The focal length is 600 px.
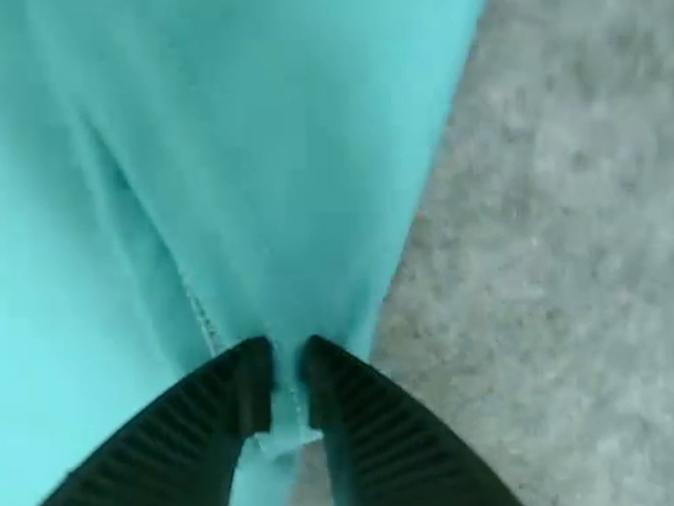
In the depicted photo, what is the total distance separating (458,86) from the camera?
121 millimetres

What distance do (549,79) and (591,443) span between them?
95mm

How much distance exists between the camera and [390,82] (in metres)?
0.118

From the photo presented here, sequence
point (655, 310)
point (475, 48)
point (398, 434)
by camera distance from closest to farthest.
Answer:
point (398, 434), point (475, 48), point (655, 310)

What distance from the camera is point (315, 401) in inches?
4.58

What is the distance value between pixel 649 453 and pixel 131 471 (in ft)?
0.447

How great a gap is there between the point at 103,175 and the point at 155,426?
55mm

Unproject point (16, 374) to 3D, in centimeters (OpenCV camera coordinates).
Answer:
(-7.6, 2.9, 13.9)

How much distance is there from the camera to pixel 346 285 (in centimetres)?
13.3

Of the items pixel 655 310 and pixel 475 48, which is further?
pixel 655 310

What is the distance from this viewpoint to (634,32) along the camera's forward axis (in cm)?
12.2

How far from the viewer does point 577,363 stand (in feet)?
0.496

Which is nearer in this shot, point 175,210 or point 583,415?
point 175,210

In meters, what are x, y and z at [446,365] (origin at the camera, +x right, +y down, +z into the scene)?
(0.027, 0.027, 0.149)

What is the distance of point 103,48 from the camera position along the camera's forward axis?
0.384 feet

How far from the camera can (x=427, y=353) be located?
0.147 meters

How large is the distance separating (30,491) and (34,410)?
25 mm

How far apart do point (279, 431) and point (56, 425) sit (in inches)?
2.15

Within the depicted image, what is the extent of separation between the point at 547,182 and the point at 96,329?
10.6 cm

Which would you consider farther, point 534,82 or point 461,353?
point 461,353

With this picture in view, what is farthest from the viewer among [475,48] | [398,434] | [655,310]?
[655,310]

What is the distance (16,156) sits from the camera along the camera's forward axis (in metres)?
0.123

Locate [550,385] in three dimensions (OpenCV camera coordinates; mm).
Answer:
(53, 33, 153)
